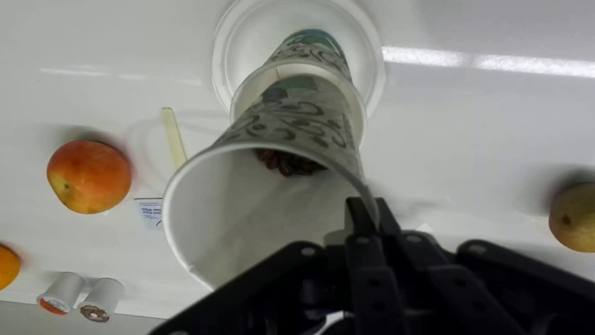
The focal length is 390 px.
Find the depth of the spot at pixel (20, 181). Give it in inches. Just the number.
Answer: 18.2
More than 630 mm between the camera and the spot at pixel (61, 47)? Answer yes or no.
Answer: No
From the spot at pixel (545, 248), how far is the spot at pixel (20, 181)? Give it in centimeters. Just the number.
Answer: 61.1
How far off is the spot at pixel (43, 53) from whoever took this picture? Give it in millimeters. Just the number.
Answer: 367
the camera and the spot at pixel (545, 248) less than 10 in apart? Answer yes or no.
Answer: No
